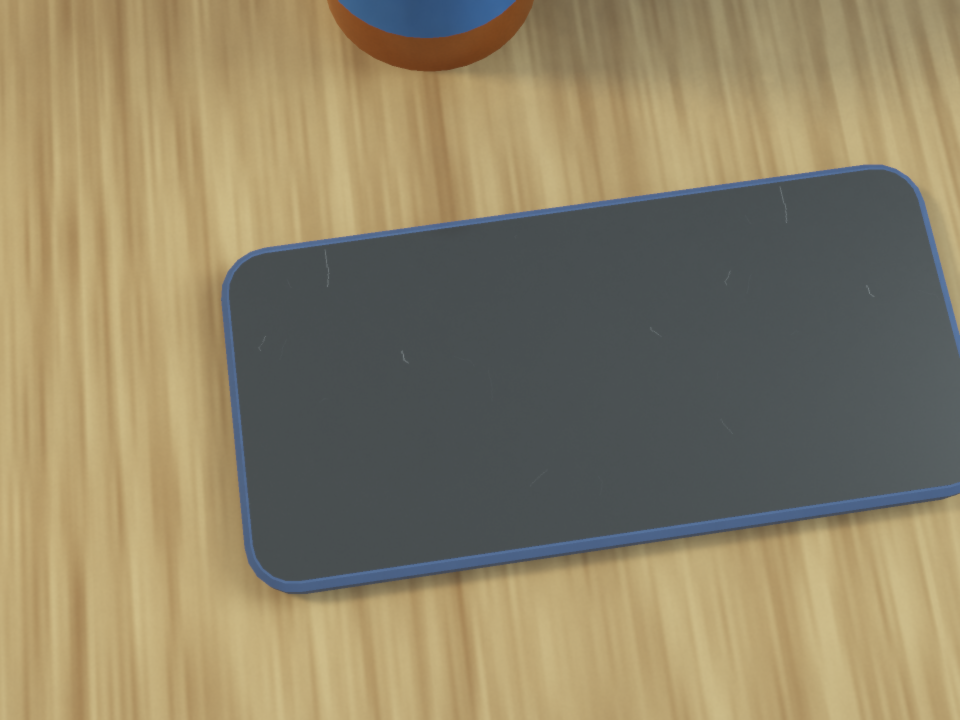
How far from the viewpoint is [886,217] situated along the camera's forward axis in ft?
0.878

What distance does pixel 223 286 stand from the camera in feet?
0.871

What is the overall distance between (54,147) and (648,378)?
0.144 metres

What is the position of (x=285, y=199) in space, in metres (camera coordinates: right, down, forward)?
(-0.044, -0.036, 0.278)

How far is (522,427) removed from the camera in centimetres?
25.5

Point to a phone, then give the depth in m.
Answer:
(590, 377), 0.258 m

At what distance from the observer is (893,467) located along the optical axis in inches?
9.94

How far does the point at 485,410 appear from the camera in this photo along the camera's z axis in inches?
10.09

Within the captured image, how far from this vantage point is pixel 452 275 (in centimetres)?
26.4

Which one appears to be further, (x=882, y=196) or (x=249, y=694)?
(x=882, y=196)

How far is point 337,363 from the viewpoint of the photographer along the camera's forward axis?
25.9 cm

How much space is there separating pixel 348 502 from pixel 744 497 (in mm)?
81

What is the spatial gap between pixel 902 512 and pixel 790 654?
0.126 ft

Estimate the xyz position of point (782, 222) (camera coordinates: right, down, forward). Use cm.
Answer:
(6.5, -3.0, 26.7)

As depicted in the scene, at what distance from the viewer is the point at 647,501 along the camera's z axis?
25.1 centimetres
